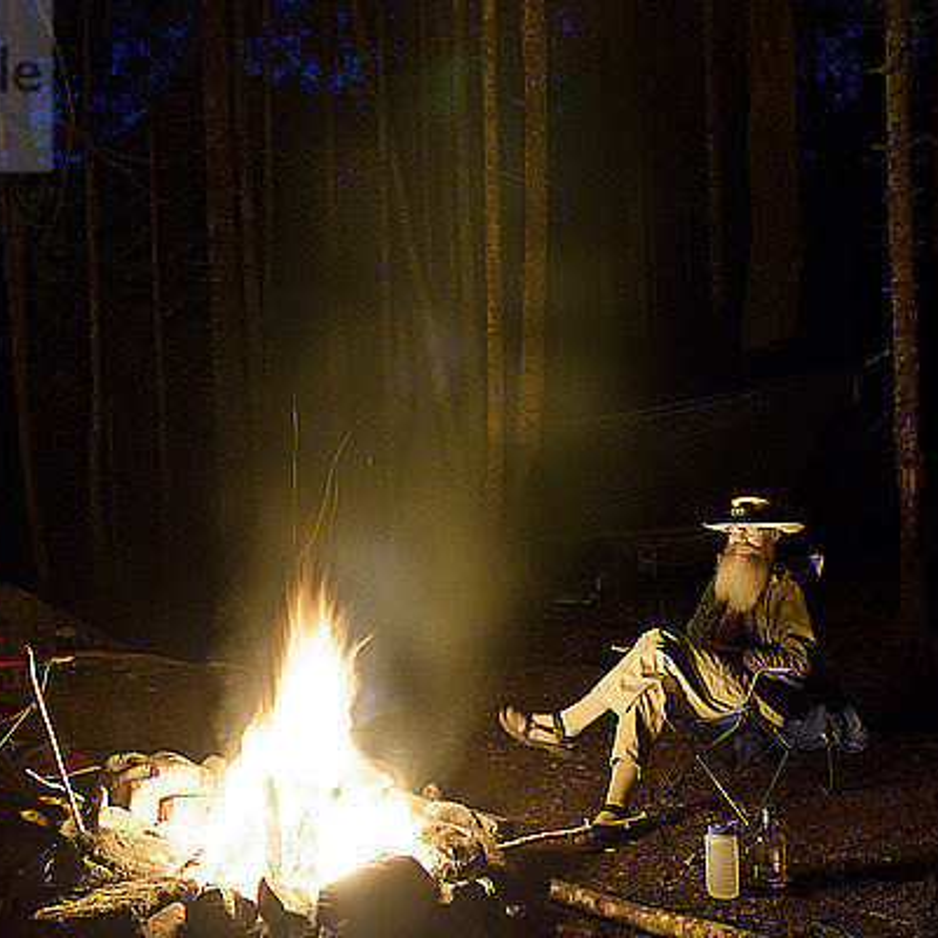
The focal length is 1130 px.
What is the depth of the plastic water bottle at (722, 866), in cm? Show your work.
Opposite edges: (721, 823), (723, 901)
Actual size: about 22.0 cm
Size in the image = sqrt((723 - 721)^2 + (901 - 823)^2) = 78 px
Distance = focal length * actual size / size in the image = 1130 * 22.0 / 78 = 318.7 cm
